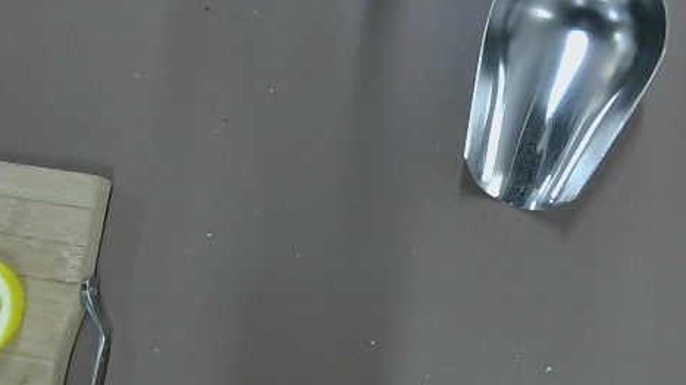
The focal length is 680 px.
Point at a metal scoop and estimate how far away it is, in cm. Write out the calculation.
Position in the image: (567, 74)
Opposite edges: (485, 25), (661, 60)
Size in the image = sqrt((661 - 485)^2 + (60 - 25)^2) = 179 px
Physical size: about 9.7 cm
Distance = focal length * physical size / size in the image = 680 * 9.7 / 179 = 36.8 cm
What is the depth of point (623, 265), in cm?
39.3
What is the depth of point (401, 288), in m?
0.399
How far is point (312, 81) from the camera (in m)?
0.416
